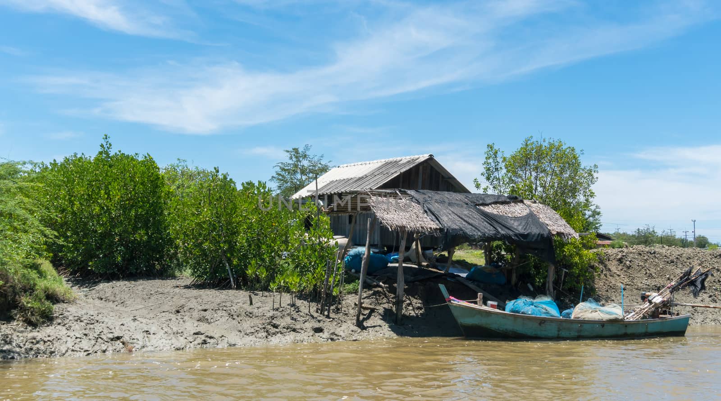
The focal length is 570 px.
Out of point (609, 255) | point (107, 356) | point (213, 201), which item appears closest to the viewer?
point (107, 356)

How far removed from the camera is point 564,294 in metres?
16.2

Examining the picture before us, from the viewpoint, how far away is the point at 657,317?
13.6m

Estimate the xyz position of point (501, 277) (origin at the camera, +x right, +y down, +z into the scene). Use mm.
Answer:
(3843, 2102, 15406)

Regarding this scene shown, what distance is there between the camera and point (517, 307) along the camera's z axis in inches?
490

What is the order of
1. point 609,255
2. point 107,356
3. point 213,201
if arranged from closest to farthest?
point 107,356 → point 213,201 → point 609,255

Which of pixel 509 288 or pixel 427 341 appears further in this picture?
pixel 509 288

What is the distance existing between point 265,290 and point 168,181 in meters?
15.0

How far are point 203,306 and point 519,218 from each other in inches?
308

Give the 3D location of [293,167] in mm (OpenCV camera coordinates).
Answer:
(-4364, -2145, 36688)

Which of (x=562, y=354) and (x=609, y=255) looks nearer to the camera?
(x=562, y=354)

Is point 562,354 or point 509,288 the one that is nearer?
point 562,354

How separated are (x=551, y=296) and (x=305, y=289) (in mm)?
6542

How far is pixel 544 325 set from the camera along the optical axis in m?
12.1

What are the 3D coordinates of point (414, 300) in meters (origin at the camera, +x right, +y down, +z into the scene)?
(1.31, 2.41, 13.70)

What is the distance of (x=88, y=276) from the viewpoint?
49.4ft

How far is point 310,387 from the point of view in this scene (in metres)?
7.81

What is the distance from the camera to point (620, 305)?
13969 millimetres

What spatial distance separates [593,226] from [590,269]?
714 inches

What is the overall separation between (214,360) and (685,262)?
59.2 feet

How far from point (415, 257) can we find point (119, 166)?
8.94 m

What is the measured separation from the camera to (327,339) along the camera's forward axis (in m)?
11.4

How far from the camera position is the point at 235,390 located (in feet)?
24.9
